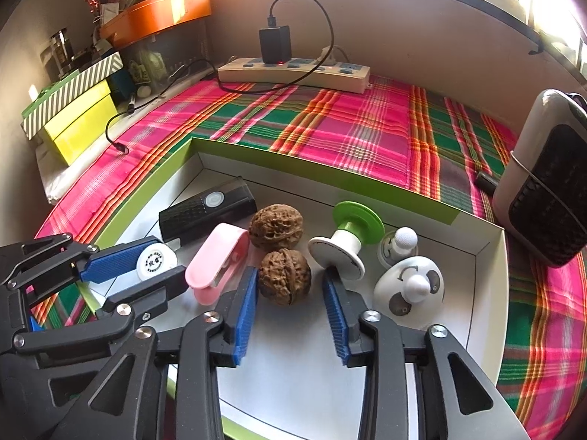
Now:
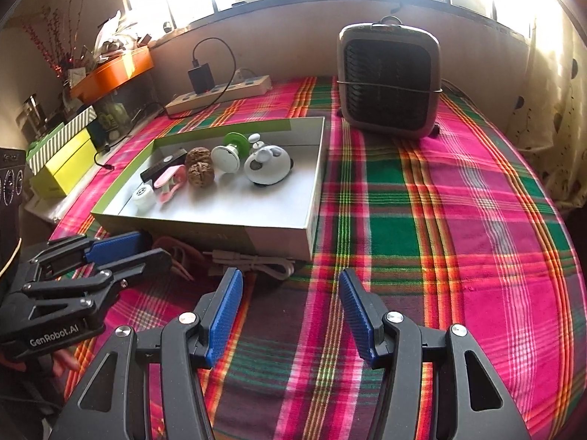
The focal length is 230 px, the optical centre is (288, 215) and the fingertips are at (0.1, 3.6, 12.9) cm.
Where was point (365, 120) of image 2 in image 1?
[521, 228]
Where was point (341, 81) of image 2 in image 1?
[526, 169]
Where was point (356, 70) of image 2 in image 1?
[552, 169]
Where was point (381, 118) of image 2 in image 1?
[537, 235]
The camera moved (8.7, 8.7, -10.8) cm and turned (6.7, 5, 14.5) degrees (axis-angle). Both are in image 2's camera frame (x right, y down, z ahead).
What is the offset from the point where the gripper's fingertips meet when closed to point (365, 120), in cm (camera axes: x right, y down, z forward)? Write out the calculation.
Match in image 1: (521, 228)
Lens distortion: too large to triangulate
Estimated depth ≈ 23.4 cm
Right of the camera ≈ 8.8 cm
Down from the camera ≈ -10.7 cm
Offset = (right, down, depth) - fingertips = (8.8, -10.7, 23.4) - (0.1, 3.6, 12.9) = (8.7, -14.3, 10.5) cm
Between the fingers? no
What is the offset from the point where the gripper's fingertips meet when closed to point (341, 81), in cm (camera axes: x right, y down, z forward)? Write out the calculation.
Match in image 1: (526, 169)
Lens distortion: too large to triangulate
Estimated depth ≈ 22.1 cm
Right of the camera ≈ 6.0 cm
Down from the camera ≈ -15.0 cm
Offset = (right, down, depth) - fingertips = (6.0, -15.0, 22.1) - (0.1, 3.6, 12.9) = (5.9, -18.6, 9.2) cm
Between the fingers? no
